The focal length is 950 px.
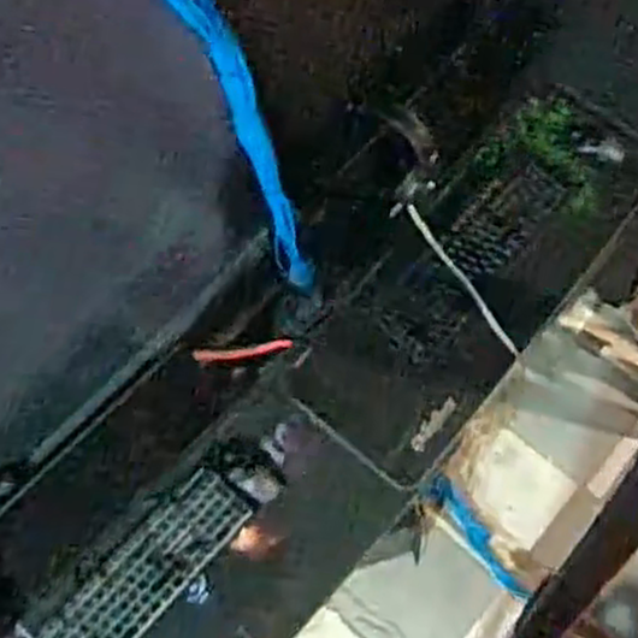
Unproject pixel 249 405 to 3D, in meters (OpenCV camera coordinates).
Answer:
(-0.110, 0.134, 1.568)

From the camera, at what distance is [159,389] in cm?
147.1

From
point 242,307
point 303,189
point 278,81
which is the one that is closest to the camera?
point 278,81

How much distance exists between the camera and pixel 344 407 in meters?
1.64

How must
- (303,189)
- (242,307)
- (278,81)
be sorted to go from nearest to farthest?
(278,81), (303,189), (242,307)

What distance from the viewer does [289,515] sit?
1.60m

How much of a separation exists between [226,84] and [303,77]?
4.19 inches

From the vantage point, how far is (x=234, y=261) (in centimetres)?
142.6

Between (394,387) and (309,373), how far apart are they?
162 millimetres

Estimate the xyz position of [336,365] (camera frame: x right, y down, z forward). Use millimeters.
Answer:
(31, 78, 1681)

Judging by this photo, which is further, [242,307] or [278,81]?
[242,307]

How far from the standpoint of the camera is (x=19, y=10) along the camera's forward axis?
844 millimetres

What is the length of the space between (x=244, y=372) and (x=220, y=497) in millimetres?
195

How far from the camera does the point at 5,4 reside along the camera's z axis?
827 millimetres

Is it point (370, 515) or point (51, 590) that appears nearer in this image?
point (51, 590)

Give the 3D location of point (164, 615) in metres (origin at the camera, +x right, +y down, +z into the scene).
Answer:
(-0.232, 0.443, 1.538)

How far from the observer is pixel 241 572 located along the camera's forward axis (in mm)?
1579

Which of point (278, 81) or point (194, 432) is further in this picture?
point (194, 432)

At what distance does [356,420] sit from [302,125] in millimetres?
558

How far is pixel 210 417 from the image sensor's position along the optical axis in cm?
153.8

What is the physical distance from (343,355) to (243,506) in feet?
0.96

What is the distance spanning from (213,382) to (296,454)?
18.5cm

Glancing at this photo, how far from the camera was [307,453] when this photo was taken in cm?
160.1
